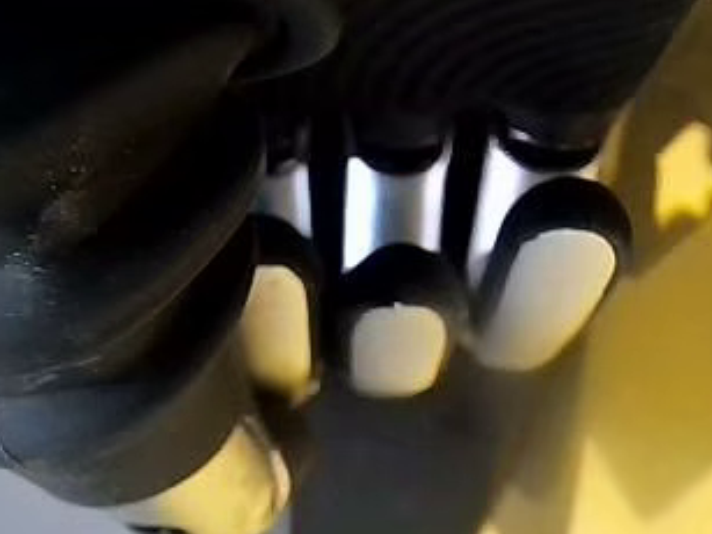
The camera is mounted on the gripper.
Input: Camera distance of the surface at column 184, row 258? Report lengths in centimeters.
Output: Looks like 6.8 centimeters.
Input: Tell me if the surface at column 576, row 251 is farther away than the surface at column 175, row 240.
Output: Yep.
Input: hey which is further back, the surface at column 365, row 45 or the surface at column 541, row 326
Output: The surface at column 541, row 326 is the farther one.
Input: Say the depth of the surface at column 411, row 100. Report lengths in centimeters.
Output: Its depth is about 10.5 centimeters.
Input: the depth at the surface at column 22, row 398? Report lengths in centimeters.
Output: 6.8 centimeters or so.
